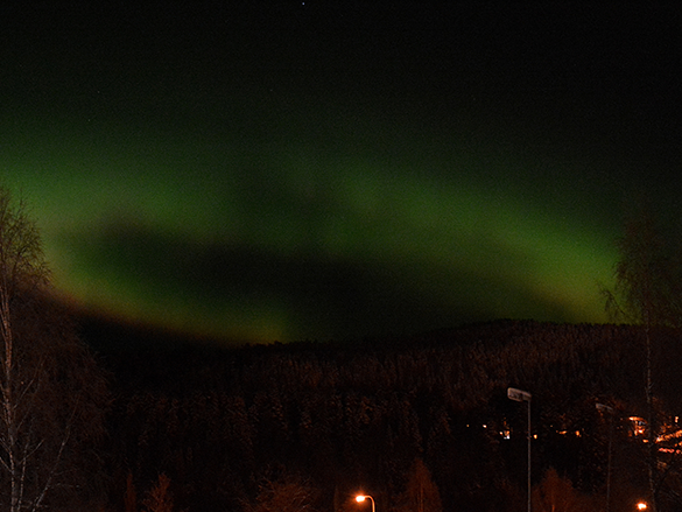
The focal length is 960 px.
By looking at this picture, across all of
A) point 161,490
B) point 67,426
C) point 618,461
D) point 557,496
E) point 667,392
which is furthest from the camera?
point 557,496

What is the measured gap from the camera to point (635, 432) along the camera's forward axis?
85.3 ft

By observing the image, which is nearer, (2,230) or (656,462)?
(2,230)

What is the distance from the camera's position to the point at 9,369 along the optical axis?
57.6 feet

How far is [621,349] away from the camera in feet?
91.2

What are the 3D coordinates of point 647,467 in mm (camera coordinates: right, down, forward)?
(7248, 5001, 22893)

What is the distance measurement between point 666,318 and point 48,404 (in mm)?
14639

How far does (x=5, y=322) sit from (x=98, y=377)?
2.44 metres

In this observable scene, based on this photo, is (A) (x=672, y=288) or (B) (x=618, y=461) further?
(B) (x=618, y=461)

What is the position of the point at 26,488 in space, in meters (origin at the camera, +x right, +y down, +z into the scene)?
(-6.07, 4.47, 18.18)

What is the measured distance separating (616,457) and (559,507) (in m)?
40.5

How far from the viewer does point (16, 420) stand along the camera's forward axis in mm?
17715

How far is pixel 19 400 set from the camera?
17.4 meters

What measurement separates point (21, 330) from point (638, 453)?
1454 centimetres

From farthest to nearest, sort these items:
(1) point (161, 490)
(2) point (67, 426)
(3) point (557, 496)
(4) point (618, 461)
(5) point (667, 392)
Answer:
1. (3) point (557, 496)
2. (1) point (161, 490)
3. (4) point (618, 461)
4. (5) point (667, 392)
5. (2) point (67, 426)

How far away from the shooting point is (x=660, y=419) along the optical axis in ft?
76.8

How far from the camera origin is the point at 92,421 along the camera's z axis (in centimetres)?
1944

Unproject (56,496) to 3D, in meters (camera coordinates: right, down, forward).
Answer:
(-5.67, 4.79, 18.80)

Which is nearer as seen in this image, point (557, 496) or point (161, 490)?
point (161, 490)

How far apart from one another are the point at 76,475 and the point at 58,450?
3.81 feet

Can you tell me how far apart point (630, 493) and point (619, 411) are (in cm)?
616

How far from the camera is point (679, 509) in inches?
851

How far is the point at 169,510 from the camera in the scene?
52.9 m
